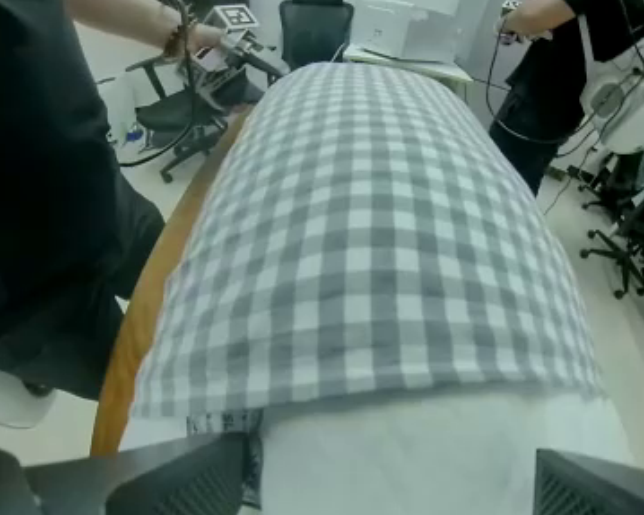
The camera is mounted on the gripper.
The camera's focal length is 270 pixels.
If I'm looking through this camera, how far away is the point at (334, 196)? roughly 6.6 inches
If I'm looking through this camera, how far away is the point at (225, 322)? roughly 6.1 inches
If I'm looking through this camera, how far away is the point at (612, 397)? roughly 27.3 inches
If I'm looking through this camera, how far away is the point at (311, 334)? roughly 5.1 inches
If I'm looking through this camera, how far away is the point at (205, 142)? roughly 70.0 inches
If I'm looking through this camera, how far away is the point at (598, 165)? roughly 71.1 inches
